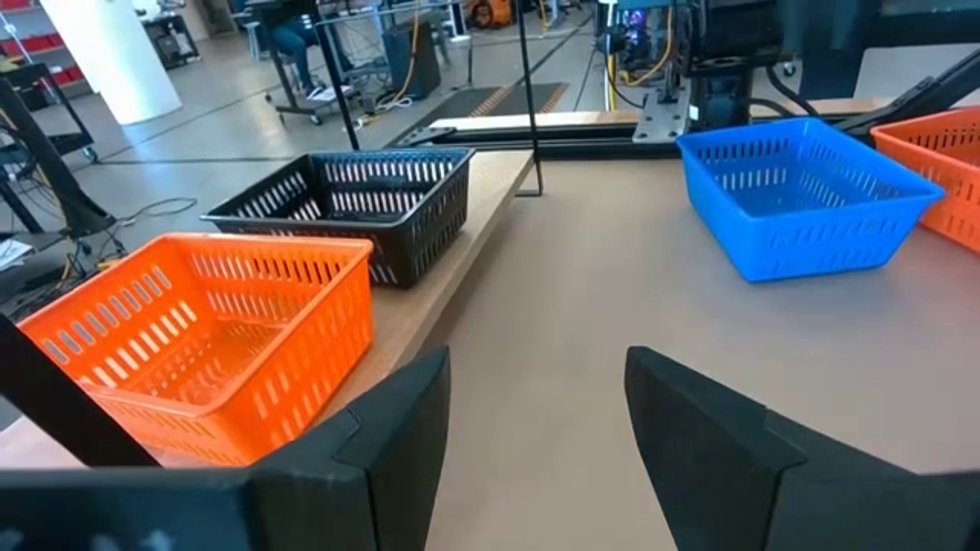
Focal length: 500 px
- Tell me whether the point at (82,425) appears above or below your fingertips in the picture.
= below
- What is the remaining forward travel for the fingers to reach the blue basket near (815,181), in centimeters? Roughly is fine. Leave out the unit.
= 29
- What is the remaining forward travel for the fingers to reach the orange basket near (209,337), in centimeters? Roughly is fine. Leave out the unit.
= 18
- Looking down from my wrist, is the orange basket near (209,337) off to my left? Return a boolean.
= true
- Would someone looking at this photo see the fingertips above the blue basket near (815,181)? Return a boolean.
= false
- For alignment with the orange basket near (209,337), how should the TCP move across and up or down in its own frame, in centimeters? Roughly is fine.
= left 19 and down 9
